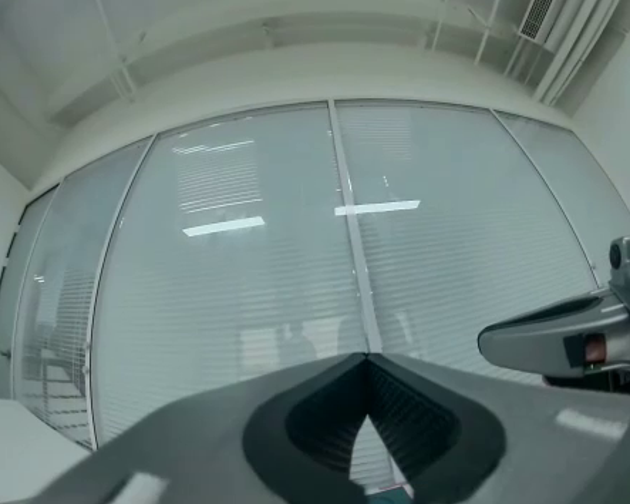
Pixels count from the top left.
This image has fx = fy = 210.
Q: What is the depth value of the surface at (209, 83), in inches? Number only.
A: 51.9
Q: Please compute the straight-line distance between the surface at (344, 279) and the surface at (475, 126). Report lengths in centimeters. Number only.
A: 113.8
